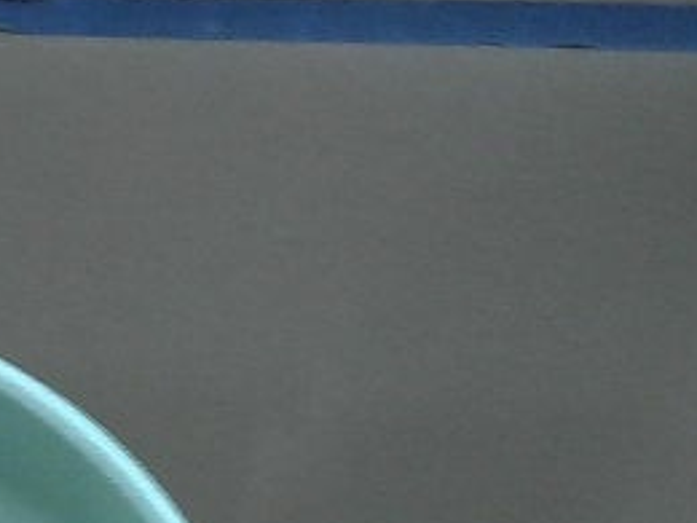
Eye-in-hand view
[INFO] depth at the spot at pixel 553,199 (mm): 278
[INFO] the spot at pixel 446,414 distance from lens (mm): 279
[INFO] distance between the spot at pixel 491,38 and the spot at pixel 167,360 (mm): 102
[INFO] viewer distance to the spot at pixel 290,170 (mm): 279
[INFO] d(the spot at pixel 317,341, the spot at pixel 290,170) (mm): 39
